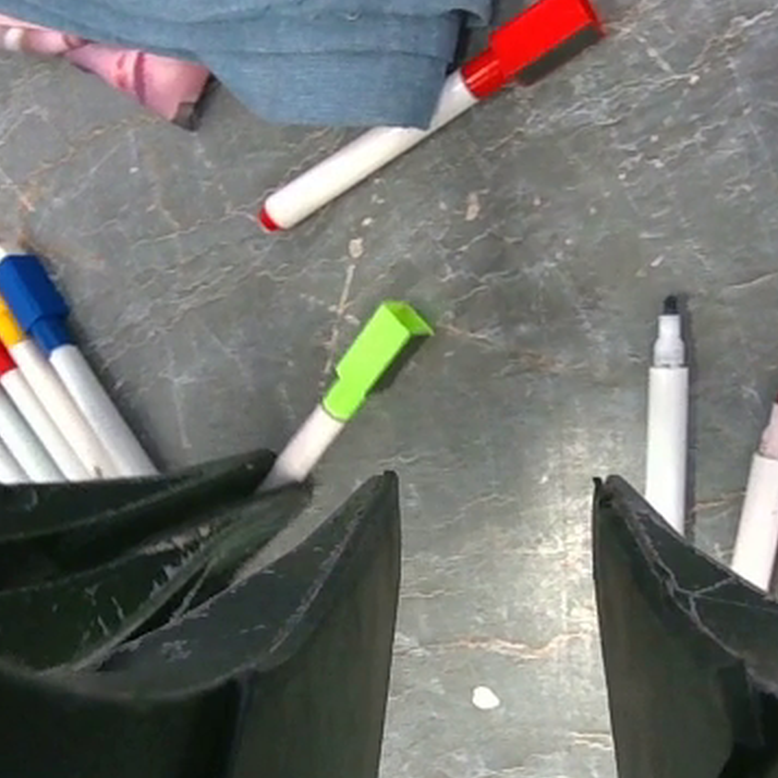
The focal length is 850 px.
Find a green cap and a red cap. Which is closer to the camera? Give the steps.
Green cap: pixel (397, 323), depth: about 21.7 cm
Red cap: pixel (561, 25), depth: about 19.1 cm
Compare the depths: 19.1 < 21.7
Answer: red cap
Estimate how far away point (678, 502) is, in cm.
20.2
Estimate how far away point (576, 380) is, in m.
0.21
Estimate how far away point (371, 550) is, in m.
0.11
